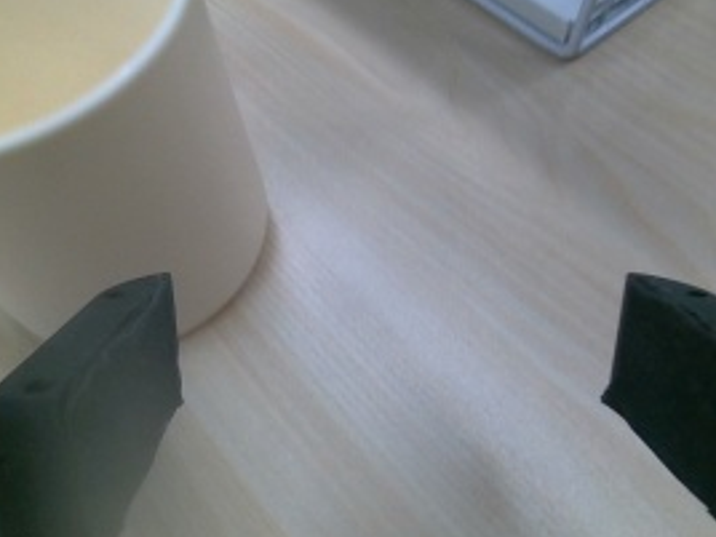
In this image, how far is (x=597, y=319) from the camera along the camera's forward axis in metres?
0.170

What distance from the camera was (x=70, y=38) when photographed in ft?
0.514

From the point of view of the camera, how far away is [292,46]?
224 mm

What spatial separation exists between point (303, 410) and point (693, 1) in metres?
0.217

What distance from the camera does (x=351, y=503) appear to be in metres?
0.149

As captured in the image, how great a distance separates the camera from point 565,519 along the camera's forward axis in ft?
0.479

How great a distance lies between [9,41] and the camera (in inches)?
5.91

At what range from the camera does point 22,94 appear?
6.31 inches

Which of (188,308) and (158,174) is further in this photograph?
(188,308)

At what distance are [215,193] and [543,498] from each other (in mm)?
112

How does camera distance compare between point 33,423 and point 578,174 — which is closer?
point 33,423

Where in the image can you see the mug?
(30,121)

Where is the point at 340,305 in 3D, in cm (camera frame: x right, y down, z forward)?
(-0.5, 1.1, 17.4)

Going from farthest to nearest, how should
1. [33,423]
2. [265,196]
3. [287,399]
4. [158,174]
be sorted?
[265,196] → [287,399] → [158,174] → [33,423]

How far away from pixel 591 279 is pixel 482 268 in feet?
0.107

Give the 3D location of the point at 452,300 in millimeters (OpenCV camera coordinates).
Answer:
(28, 10, 174)

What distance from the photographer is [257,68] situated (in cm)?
21.9

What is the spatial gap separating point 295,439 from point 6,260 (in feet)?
0.274
